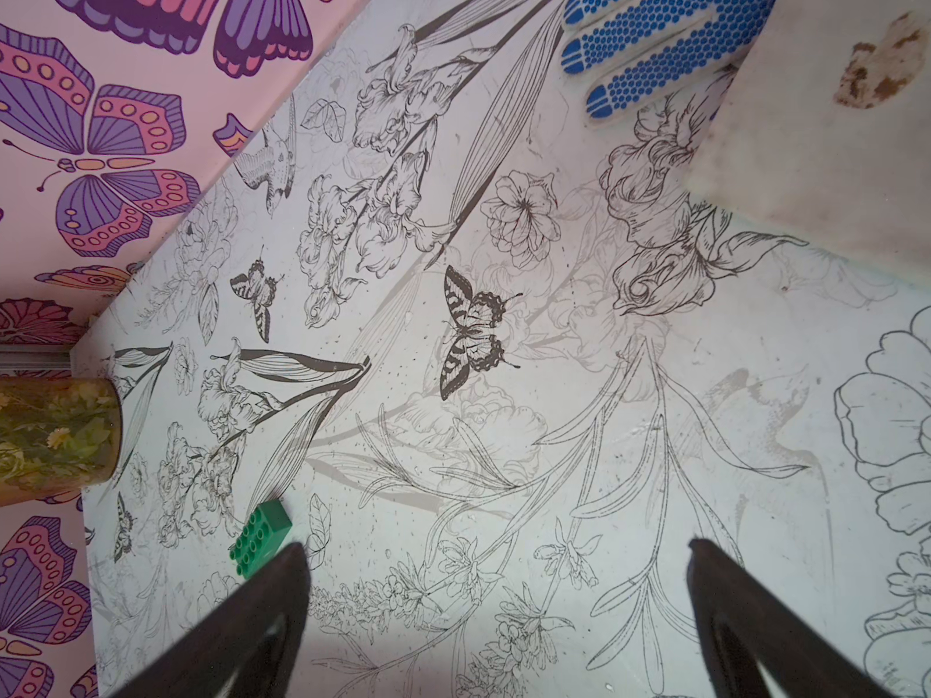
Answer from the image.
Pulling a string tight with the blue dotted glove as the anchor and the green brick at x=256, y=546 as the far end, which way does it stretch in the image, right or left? left
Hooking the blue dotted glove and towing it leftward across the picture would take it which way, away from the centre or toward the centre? toward the centre
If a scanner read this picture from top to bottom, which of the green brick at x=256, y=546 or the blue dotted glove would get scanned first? the blue dotted glove
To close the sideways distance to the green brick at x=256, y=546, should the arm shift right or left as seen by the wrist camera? left
